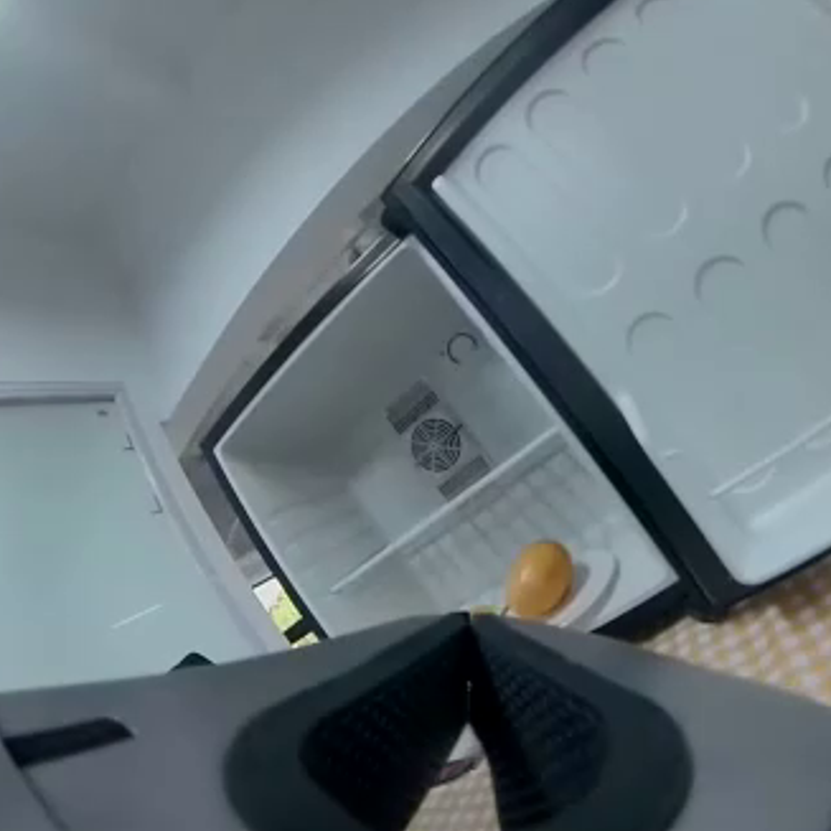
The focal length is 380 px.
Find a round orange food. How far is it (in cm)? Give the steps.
Pixel: (540, 580)
Opposite edges: (509, 576), (573, 583)
Apparent size = √((573 - 509)² + (583 - 576)²) = 64 px
Physical size ≈ 6.9 cm
Depth = focal length × physical size / apparent size = 380 × 6.9 / 64 = 41.0 cm
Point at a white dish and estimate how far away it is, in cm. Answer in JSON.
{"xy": [598, 588], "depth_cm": 37.5}
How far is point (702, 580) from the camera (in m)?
0.260
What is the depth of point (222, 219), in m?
1.478
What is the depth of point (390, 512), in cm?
61.1
